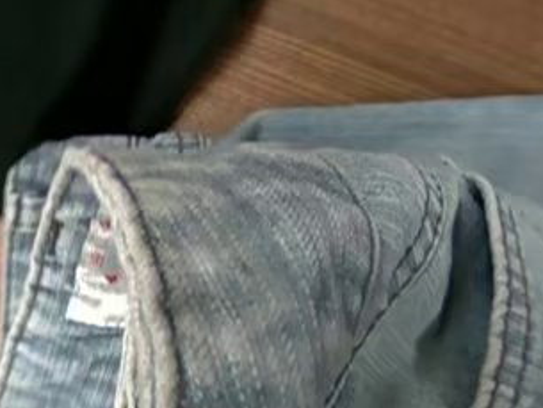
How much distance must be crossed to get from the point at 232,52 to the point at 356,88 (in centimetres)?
5.1

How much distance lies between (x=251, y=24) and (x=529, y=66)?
0.113m

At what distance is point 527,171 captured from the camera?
0.751ft

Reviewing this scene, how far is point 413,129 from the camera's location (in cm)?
22.7

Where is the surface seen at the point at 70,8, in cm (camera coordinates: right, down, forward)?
(-6.5, -6.3, 18.8)

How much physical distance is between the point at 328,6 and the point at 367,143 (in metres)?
0.059

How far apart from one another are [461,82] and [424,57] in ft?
0.059

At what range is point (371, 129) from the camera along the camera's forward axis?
22.7cm

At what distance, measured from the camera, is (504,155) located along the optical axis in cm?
22.8

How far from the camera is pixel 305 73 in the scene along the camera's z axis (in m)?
0.235

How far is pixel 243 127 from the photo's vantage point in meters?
0.228

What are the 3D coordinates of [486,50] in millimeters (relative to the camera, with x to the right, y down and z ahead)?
(86, -61, 241)

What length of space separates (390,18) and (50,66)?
13.4 cm

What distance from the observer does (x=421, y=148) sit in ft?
0.742

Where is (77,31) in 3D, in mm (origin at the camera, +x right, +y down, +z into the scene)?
(-63, -55, 187)

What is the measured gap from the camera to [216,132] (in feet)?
0.750

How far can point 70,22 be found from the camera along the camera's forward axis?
0.187 metres
